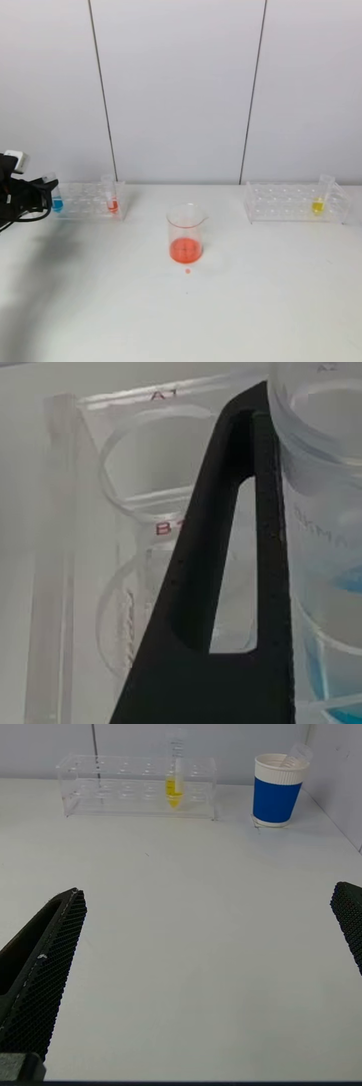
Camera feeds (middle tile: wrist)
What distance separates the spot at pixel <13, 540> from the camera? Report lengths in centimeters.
It's roughly 28.4 cm from the lens.
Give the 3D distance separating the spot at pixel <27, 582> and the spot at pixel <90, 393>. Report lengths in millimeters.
Roughly 75 mm.
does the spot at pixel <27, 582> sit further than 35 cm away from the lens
no
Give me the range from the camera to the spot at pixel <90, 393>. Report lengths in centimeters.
30.0 cm from the camera.
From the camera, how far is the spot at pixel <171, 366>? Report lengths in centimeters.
The camera is 29.6 cm from the spot at pixel <171, 366>.
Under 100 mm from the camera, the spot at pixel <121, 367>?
no
